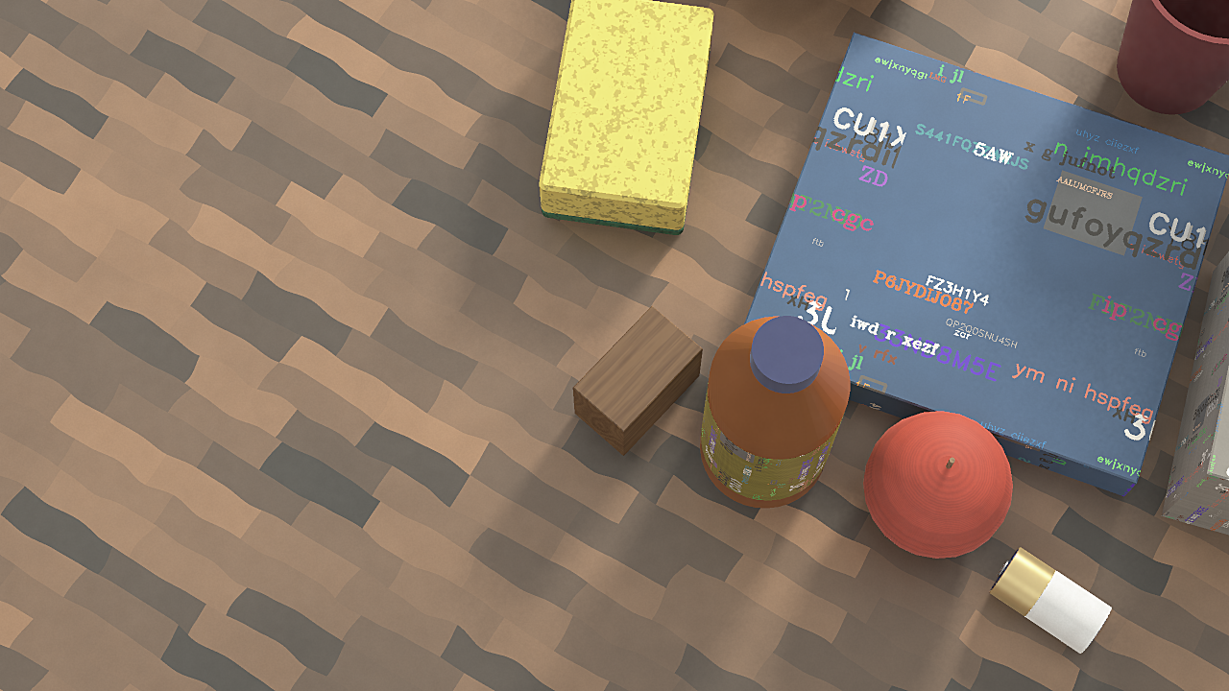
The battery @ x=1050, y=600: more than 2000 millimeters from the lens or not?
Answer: No
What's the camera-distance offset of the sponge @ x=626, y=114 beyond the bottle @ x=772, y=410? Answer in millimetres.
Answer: 136 millimeters
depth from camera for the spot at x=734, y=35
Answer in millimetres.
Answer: 1013 millimeters
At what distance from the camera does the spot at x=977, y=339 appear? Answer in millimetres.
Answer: 929 millimeters
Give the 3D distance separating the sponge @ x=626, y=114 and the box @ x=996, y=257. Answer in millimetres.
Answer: 194 millimeters
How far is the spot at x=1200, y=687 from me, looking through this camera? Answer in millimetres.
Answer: 900 millimeters
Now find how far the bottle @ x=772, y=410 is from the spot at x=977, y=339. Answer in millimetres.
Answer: 156 millimeters
